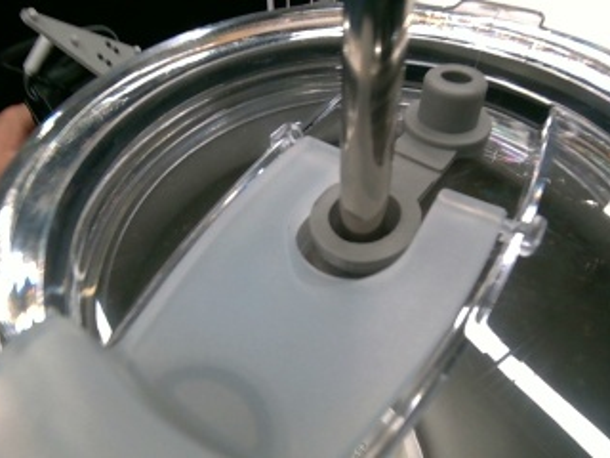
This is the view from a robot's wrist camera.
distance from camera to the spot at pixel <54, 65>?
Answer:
0.334 meters
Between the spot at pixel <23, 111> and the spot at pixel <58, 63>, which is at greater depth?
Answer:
the spot at pixel <23, 111>
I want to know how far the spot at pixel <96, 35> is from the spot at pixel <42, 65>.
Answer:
0.048 meters
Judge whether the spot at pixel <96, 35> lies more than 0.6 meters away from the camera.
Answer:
no
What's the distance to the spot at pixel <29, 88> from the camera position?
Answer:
0.342 meters
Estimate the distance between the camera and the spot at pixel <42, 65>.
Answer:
0.330 meters
